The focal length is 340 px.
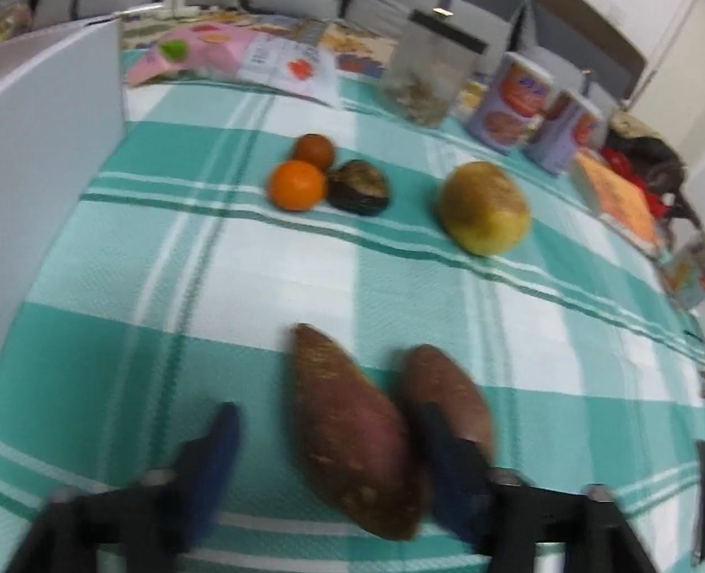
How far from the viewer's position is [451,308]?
195 millimetres

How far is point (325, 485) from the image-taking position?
103 millimetres

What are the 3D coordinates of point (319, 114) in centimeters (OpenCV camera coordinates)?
(-2.7, -15.6, 28.3)

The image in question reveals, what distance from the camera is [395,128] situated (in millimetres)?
307

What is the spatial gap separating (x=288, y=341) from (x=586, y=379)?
0.211 meters

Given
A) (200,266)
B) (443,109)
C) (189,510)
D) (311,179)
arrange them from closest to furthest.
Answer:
(189,510), (200,266), (311,179), (443,109)

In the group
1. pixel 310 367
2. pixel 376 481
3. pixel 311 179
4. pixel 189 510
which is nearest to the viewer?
pixel 189 510

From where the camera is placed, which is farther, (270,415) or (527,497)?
(270,415)

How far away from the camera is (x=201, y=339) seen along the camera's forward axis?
0.140 metres

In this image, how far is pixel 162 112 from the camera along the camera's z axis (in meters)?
0.232

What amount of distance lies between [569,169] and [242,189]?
48.1cm

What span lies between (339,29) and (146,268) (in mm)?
1012

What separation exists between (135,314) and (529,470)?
0.216 meters

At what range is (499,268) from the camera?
0.762 feet

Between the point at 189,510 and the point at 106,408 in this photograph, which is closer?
the point at 189,510

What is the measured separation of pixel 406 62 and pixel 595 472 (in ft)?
1.264

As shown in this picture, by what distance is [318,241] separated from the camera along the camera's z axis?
193 millimetres

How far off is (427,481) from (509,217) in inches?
6.38

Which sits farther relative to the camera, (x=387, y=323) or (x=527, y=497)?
(x=387, y=323)

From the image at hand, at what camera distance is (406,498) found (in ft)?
0.314

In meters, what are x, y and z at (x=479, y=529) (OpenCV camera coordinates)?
(0.031, 0.055, 0.061)

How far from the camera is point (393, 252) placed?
20.5 centimetres

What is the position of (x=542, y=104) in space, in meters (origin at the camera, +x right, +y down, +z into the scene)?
(0.216, -0.209, 0.309)
